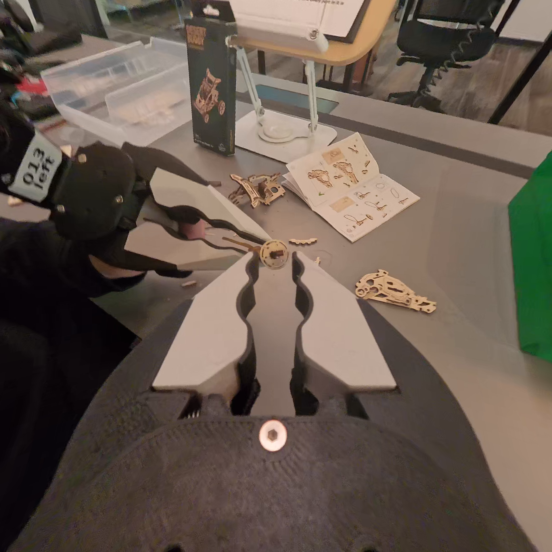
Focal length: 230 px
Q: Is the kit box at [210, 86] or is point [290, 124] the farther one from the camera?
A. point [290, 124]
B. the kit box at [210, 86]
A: A. point [290, 124]
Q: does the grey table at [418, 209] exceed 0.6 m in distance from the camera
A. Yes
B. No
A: B. No
